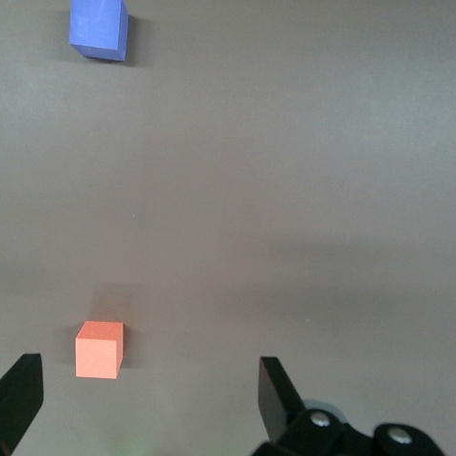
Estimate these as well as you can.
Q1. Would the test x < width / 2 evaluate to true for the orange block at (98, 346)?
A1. Yes.

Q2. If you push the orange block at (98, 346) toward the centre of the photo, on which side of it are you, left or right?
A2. Left.

